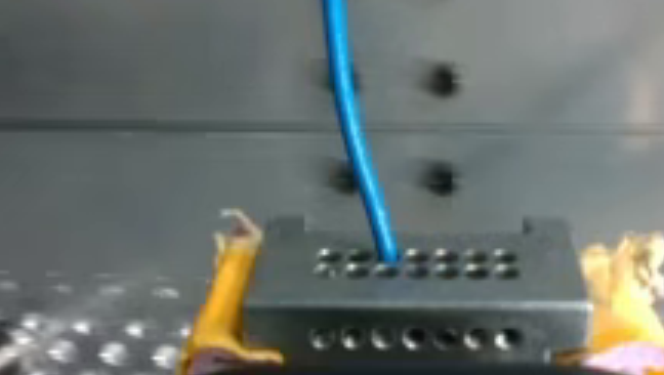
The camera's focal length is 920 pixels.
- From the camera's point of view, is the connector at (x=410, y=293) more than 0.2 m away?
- no
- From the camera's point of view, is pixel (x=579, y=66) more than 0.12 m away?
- yes
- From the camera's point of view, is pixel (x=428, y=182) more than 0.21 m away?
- yes
